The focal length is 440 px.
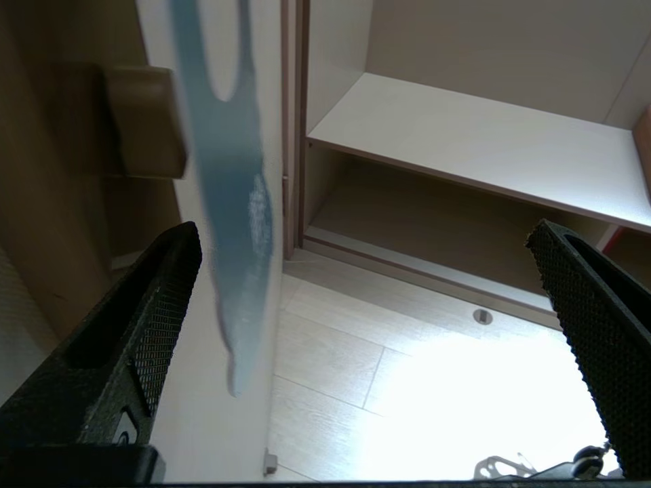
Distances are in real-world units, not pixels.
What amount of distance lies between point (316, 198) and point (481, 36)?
0.680 metres

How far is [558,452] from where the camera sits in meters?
1.046

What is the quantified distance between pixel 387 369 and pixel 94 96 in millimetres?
1114

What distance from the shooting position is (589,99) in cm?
131.6

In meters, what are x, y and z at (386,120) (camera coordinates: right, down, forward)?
(0.171, -0.346, 1.255)

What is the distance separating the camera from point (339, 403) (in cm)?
107.3

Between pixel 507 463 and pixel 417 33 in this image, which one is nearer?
pixel 507 463

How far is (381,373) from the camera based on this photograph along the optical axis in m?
1.139

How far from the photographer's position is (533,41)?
1.269m

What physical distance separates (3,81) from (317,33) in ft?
3.375

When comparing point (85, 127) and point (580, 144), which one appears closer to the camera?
point (85, 127)

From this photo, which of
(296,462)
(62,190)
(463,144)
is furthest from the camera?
(463,144)

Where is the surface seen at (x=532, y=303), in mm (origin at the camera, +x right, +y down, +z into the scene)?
(596, 170, 1271)

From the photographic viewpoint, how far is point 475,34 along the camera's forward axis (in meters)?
1.308

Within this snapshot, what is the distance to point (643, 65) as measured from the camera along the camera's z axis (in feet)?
3.992

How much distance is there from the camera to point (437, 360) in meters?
1.185

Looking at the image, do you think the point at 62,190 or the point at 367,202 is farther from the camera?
the point at 367,202

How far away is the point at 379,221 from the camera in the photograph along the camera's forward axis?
1450 mm

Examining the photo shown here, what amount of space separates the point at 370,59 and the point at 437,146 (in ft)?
1.495

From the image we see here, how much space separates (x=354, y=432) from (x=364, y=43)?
43.78 inches

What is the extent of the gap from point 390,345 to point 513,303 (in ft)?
1.283

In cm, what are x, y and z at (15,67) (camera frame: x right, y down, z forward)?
(-6.5, -3.7, 9.4)

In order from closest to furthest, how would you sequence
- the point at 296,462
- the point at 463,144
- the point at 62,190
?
the point at 62,190, the point at 296,462, the point at 463,144
